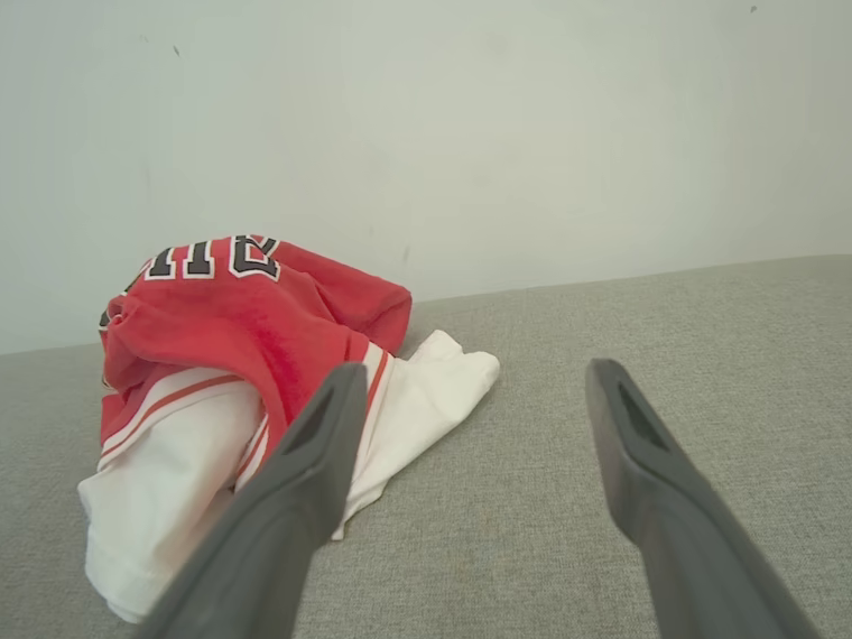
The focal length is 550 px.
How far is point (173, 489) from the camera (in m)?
0.234
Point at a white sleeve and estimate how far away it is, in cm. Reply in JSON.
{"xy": [159, 490], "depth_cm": 23.8}
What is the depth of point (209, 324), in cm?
24.3
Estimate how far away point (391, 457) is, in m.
0.279
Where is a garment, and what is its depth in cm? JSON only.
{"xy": [243, 313], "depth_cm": 25.5}
